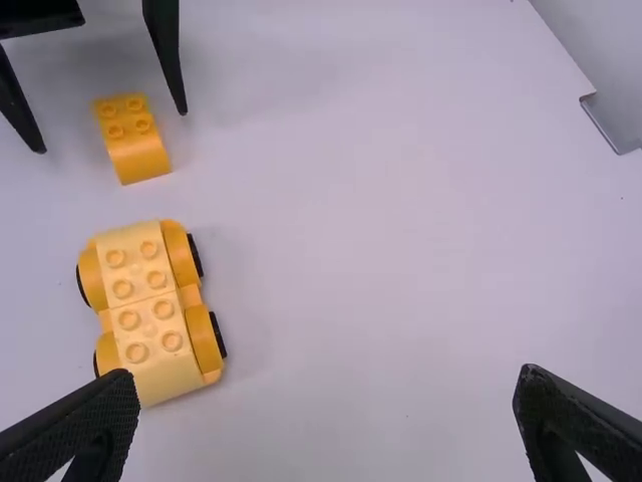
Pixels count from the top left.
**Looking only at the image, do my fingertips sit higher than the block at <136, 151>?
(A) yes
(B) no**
B

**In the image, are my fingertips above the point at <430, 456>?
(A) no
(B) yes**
B

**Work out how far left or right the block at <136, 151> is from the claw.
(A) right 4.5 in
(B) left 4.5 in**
B

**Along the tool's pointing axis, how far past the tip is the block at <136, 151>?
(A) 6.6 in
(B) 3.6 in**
A

